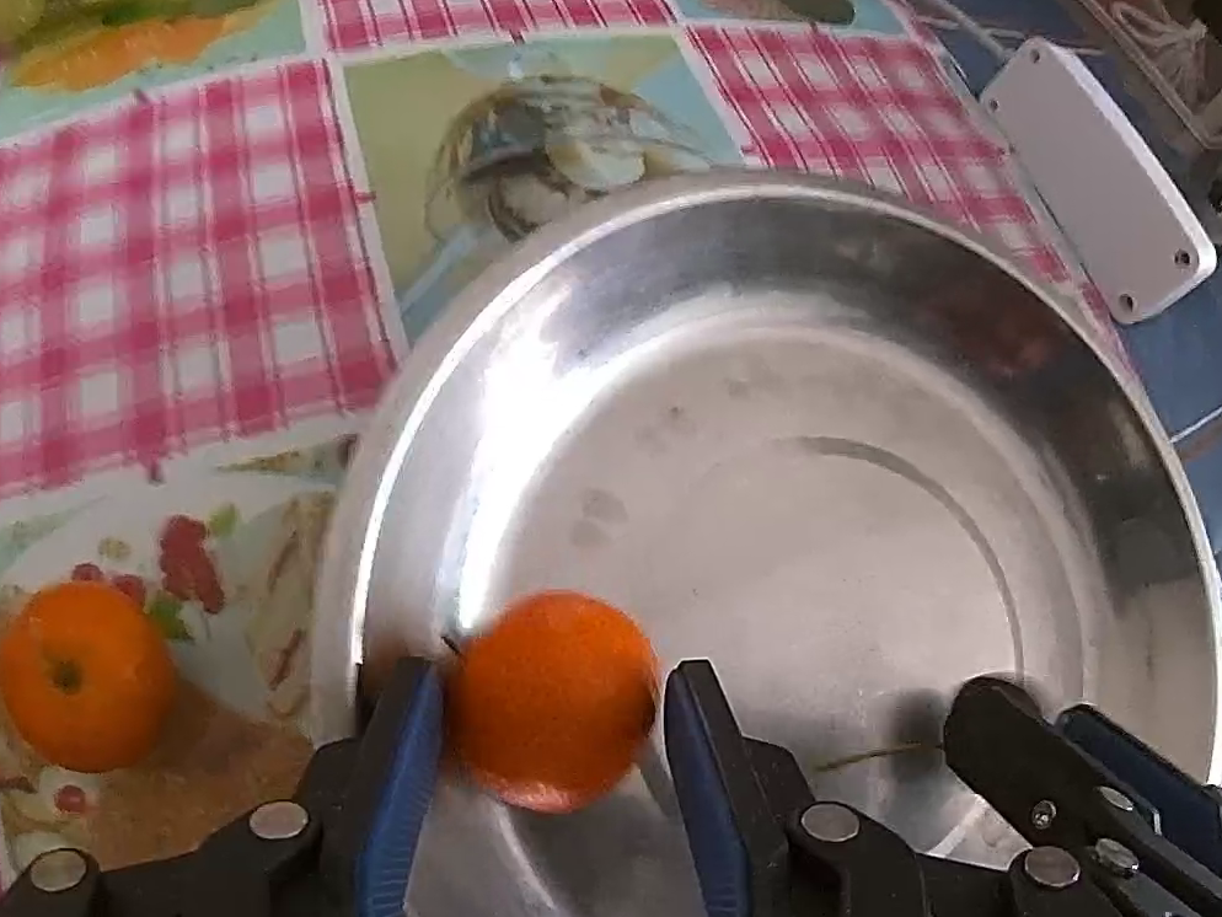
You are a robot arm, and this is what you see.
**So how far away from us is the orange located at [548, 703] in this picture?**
11.5 centimetres

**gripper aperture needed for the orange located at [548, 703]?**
3.4 centimetres

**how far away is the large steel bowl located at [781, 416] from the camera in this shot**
18.1 centimetres

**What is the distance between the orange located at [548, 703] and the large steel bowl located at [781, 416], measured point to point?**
10.1 centimetres

